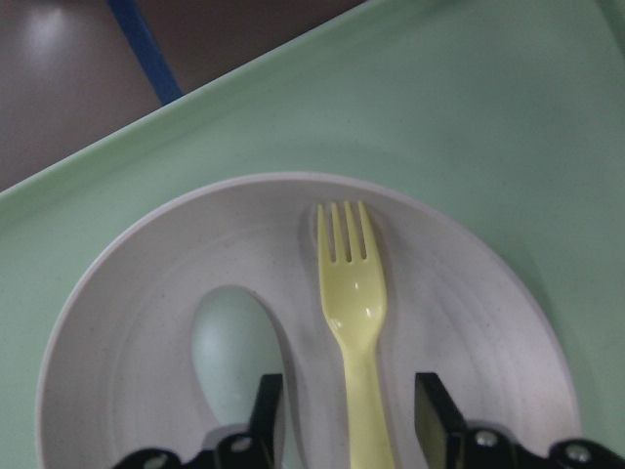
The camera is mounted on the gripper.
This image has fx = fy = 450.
1. How much distance separates the camera from the spot at <242, 354>? In inches, please. Roughly is fine. Answer in a sentence.
Its depth is about 7 inches.
2. Work out how far the spot at <267, 444> is from the camera's viewpoint. In inches, please. Roughly is fine. Answer in a sentence.
The spot at <267, 444> sits about 5 inches away.
3. What's the depth to the spot at <533, 56>? In inches, please. Roughly is fine. Tell me briefly.
Estimated at 7 inches.
4. I need to know if the spot at <605, 398> is closer than 20 inches to the camera. Answer yes or no.
yes
5. distance camera the spot at <553, 361>
In inches, please. Roughly is fine. Answer in a sentence.
That's 6 inches.
6. The spot at <142, 434> closer than 4.1 inches to the lens? Answer yes or no.
no
7. Estimate depth: the spot at <86, 447>. In inches, please. Roughly is fine. Tell me briefly.
Roughly 7 inches from the viewpoint.
